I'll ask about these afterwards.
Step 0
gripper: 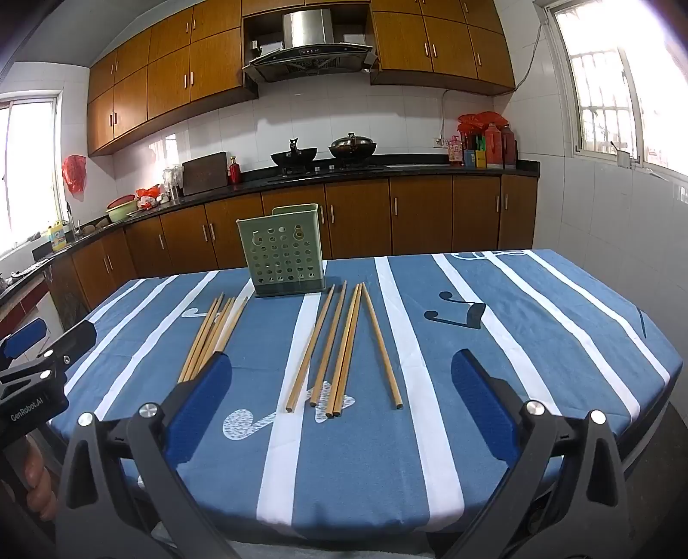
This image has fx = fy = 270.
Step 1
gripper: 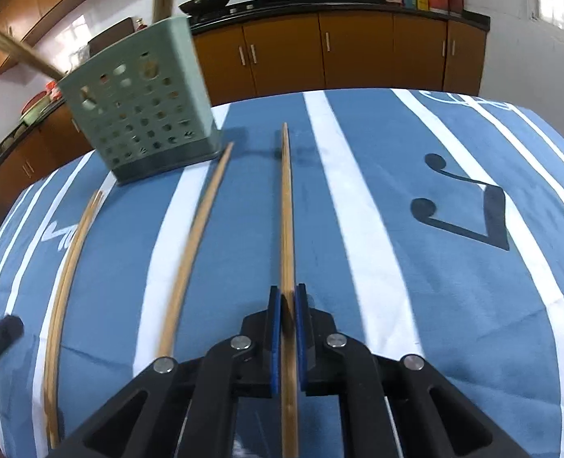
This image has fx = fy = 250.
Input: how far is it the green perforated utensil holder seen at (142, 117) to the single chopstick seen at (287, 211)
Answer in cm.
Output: 15.9 cm
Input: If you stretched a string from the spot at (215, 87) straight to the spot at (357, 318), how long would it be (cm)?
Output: 135.4 cm
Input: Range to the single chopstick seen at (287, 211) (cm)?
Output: 16.6 cm
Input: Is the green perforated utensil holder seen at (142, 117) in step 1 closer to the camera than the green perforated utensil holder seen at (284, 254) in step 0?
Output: Yes
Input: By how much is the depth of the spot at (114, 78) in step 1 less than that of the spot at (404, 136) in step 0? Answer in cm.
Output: 169.0 cm
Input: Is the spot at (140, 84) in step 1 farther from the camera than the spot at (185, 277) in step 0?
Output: No
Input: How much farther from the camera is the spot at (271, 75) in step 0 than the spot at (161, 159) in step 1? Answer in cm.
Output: 122.6 cm
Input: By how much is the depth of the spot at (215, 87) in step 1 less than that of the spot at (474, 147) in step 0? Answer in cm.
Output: 61.2 cm
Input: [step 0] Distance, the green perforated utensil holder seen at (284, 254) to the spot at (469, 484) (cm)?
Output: 40.0 cm
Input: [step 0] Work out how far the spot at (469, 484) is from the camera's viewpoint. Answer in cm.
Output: 14.3 cm
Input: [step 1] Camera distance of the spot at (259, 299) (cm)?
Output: 13.3 cm
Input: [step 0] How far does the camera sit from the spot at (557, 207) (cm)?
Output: 131.6 cm
